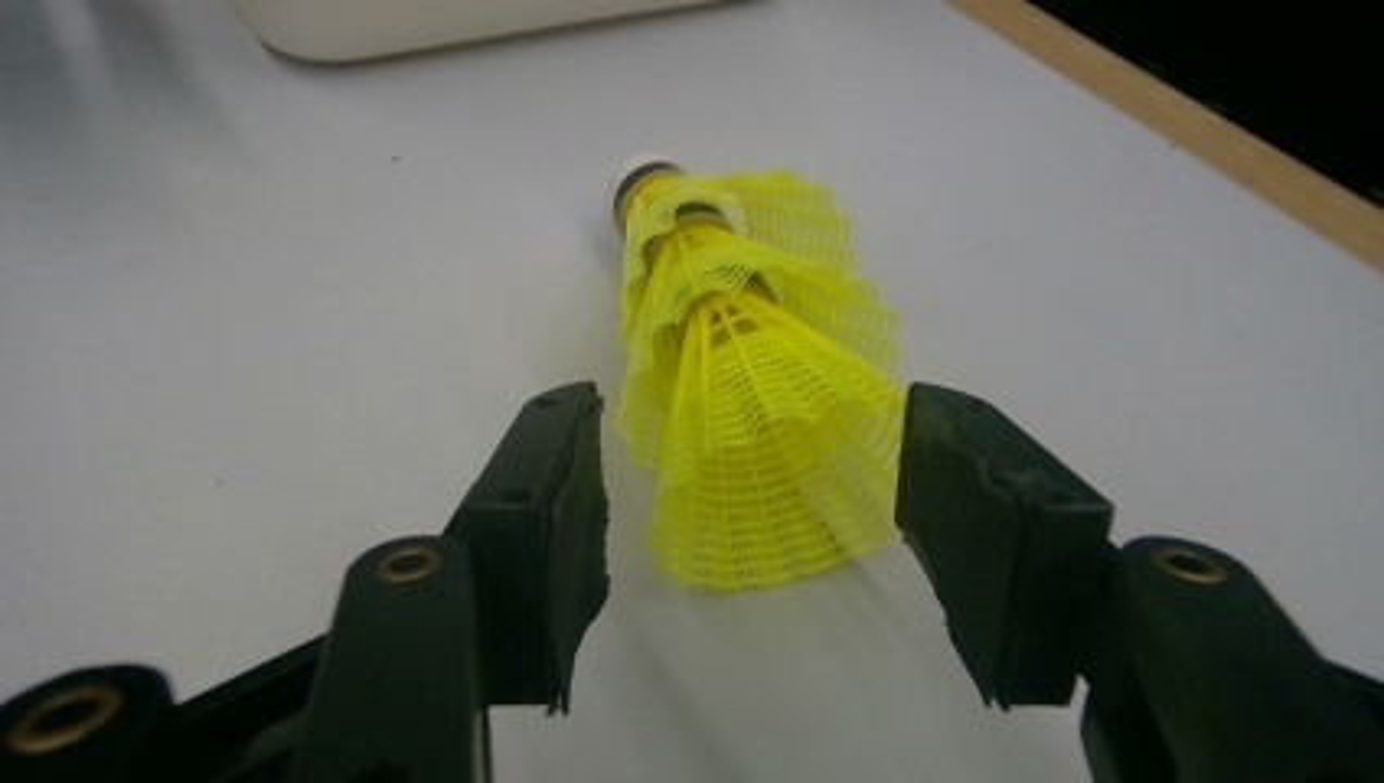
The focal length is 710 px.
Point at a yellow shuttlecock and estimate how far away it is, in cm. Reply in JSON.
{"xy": [762, 396], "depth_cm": 12.8}
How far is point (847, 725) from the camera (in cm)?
14.8
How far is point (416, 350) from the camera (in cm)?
19.1
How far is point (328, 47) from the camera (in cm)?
25.4
